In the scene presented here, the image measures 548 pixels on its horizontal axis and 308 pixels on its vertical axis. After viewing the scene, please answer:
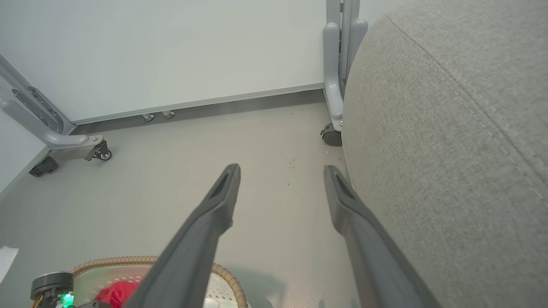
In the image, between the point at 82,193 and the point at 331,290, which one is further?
the point at 82,193

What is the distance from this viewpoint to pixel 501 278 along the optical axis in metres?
0.092

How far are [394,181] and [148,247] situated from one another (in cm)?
51.5

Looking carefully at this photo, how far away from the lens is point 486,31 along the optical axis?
5.99 inches

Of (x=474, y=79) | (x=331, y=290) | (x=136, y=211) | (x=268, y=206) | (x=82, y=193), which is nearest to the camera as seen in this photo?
(x=474, y=79)

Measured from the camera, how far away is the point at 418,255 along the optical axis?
5.72 inches

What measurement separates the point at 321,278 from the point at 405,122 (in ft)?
1.020

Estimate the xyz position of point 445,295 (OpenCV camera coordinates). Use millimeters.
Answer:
(102, 85, 119)

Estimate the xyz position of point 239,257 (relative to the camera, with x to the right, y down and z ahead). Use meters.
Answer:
(-0.066, 0.206, 0.413)

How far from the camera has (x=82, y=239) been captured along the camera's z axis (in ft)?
1.680

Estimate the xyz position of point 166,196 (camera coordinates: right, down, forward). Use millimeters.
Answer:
(-281, 115, 550)

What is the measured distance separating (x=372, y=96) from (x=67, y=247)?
29.33 inches

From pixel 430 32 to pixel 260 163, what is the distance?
43.9 cm

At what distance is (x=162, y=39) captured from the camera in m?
0.555

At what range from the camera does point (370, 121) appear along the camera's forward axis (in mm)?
235

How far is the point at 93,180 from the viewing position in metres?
0.651

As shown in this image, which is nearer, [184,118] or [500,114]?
[500,114]

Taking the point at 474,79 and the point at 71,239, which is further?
the point at 71,239

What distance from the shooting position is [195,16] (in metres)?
0.514

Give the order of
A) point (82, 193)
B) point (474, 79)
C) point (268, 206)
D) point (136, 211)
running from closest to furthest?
point (474, 79) < point (268, 206) < point (136, 211) < point (82, 193)

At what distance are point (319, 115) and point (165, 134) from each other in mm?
531

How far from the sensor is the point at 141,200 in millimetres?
559

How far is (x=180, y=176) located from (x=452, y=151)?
1.952 feet
